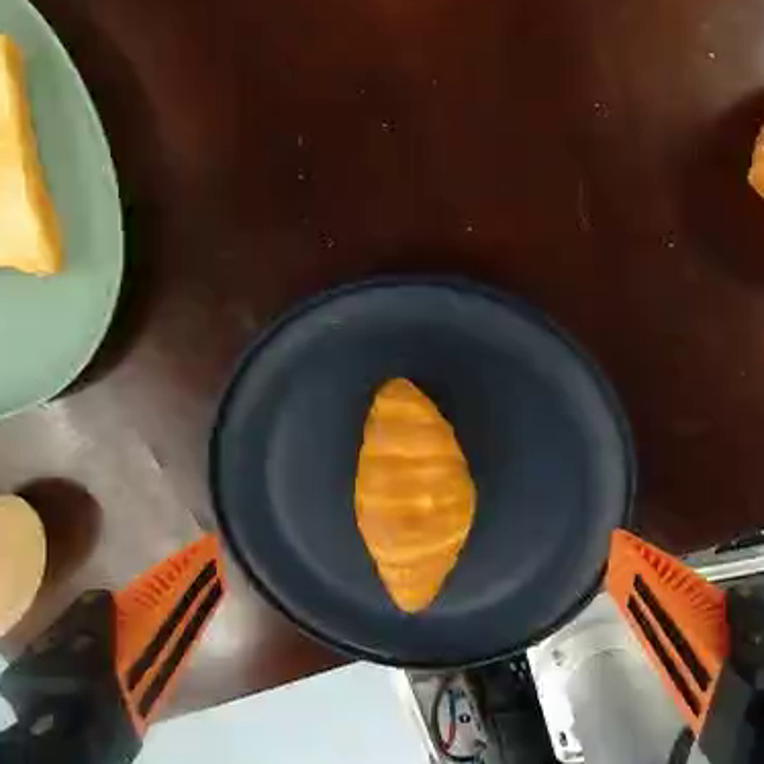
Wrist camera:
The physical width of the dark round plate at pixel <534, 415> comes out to 25.2 centimeters.
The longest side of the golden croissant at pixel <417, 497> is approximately 12.6 centimeters.
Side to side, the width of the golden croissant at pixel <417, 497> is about 6.3 centimeters.
